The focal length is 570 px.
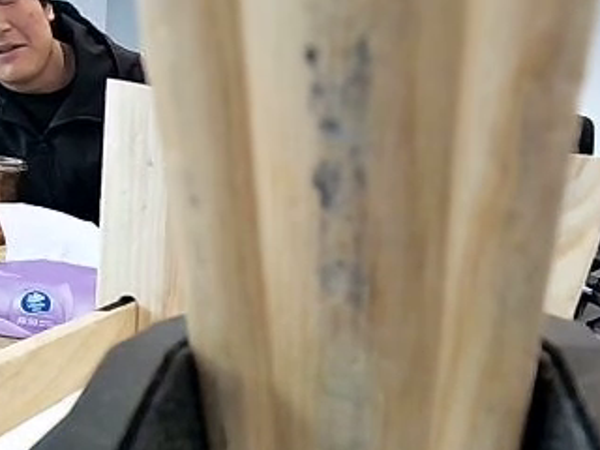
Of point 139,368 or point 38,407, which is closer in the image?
point 139,368

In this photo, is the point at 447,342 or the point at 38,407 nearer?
the point at 447,342

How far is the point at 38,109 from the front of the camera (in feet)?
3.295

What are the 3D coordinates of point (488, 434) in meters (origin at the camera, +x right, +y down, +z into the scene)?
(0.023, 0.026, 0.067)

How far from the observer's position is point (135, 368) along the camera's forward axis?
0.239 feet

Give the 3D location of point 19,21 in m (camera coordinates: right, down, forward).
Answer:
(-0.422, -0.306, 0.930)

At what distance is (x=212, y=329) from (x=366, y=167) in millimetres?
29

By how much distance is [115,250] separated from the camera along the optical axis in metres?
0.269

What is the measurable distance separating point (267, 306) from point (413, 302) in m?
0.017

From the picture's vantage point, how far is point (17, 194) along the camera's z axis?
0.937 metres

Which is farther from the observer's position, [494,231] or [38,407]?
[38,407]

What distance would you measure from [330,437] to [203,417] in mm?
19

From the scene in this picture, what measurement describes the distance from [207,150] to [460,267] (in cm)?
3.1

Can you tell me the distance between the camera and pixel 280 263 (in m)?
0.065

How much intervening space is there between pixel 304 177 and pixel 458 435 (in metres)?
0.037

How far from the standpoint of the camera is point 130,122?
26.2 centimetres

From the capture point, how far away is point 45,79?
98.5cm

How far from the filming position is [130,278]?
26.8cm

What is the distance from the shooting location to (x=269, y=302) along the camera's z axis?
6.7 cm

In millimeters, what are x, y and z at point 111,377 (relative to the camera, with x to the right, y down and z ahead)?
(-23, 19, 72)
